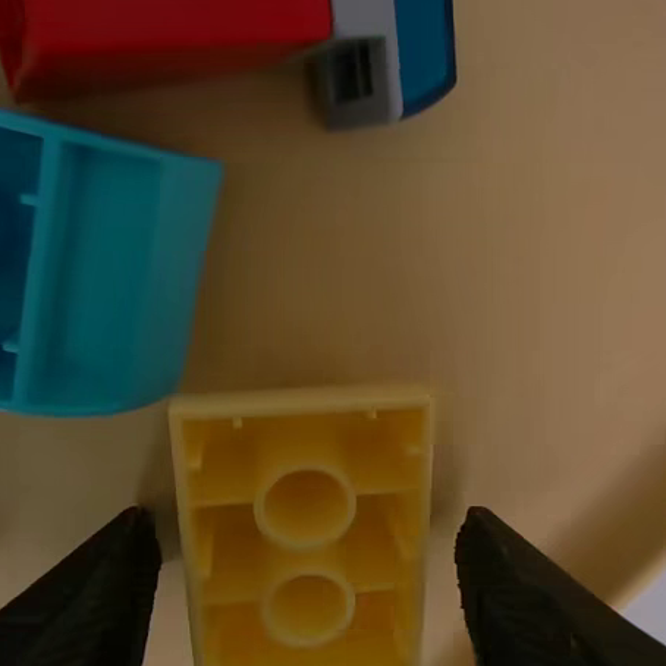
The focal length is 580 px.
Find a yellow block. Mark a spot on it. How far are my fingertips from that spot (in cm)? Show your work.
Where the fingertips would meet: at (304, 540), depth ≈ 9.5 cm
Yellow block: at (307, 547), depth ≈ 7.6 cm
Forward = object depth − fingertip depth = 7.6 − 9.5 = -1.9 cm
Right of the fingertips ≈ 0.0 cm
Down from the fingertips ≈ -0.6 cm
Distance = √(forward² + right² + down²) = √((-1.9)² + 0.0² + (-0.6)²) = 2.0 cm
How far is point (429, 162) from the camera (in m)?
0.081
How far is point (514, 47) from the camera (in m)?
0.077
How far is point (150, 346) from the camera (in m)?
0.071
